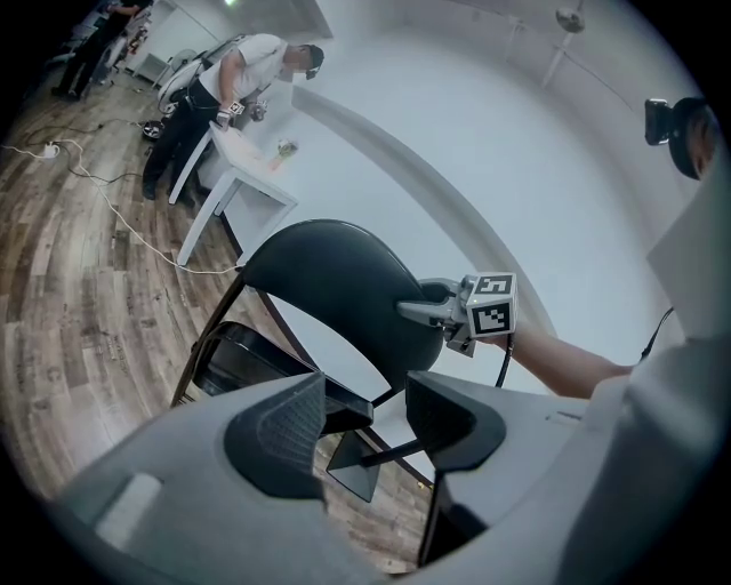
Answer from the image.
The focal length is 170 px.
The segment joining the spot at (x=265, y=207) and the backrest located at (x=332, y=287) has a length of 141.6 centimetres.
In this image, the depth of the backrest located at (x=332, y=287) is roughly 29.1 centimetres.
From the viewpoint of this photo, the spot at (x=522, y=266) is 74.3 centimetres away.
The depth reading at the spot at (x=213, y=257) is 110.2 centimetres.
